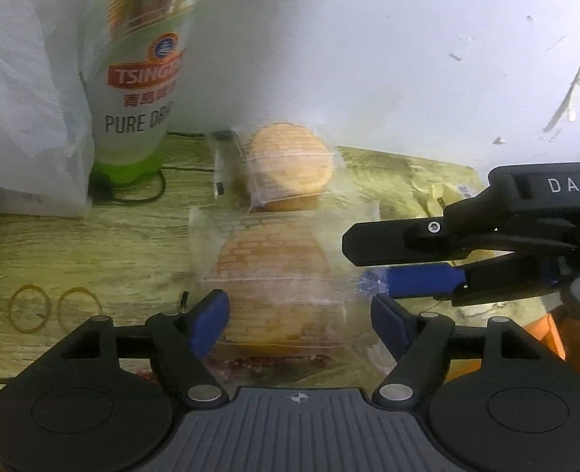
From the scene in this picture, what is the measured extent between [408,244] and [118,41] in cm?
15.2

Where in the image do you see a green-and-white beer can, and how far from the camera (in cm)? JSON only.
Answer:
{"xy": [140, 68], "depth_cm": 12.8}

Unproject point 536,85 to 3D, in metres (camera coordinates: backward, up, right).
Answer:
(-0.296, 0.193, 0.319)

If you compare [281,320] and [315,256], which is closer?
[281,320]

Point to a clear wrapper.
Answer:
[274,280]

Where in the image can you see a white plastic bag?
(19, 111)

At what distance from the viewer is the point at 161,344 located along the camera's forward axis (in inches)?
3.25

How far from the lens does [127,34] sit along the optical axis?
11.0cm

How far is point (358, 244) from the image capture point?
0.418ft

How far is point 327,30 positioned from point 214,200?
150mm

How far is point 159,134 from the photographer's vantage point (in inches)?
7.14

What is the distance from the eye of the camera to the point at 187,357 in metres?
0.077

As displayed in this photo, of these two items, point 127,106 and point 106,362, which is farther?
point 127,106

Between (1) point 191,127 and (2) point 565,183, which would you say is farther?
(1) point 191,127

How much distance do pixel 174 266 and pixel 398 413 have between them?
0.168m

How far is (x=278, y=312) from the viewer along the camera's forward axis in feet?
0.492

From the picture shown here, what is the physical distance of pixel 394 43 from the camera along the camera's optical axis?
8.74 inches

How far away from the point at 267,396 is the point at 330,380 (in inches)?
5.81

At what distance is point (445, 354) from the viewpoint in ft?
0.257

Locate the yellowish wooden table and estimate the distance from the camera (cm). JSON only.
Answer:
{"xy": [84, 250], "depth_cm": 17.3}

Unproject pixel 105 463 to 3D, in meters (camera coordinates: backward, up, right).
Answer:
(-0.039, -0.040, -0.032)
